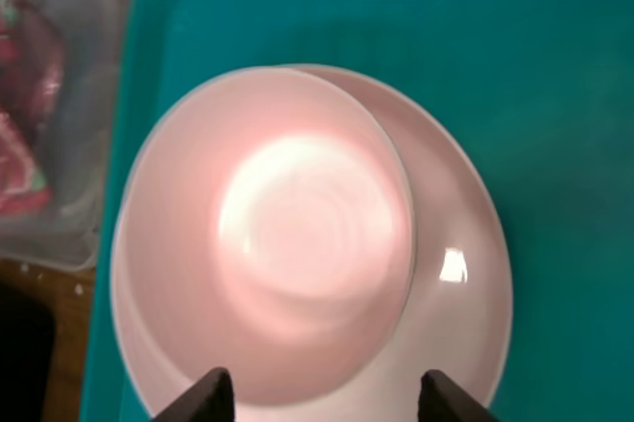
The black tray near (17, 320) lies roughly 24.4 cm from the fingertips.
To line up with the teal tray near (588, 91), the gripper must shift right.
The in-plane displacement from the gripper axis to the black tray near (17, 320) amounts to 18.5 cm to the left and 8.1 cm down.
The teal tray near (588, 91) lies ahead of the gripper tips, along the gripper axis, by 9.8 cm.
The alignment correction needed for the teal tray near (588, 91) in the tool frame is 9.9 cm to the right and 5.4 cm up.
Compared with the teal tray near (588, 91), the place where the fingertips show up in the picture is lower.
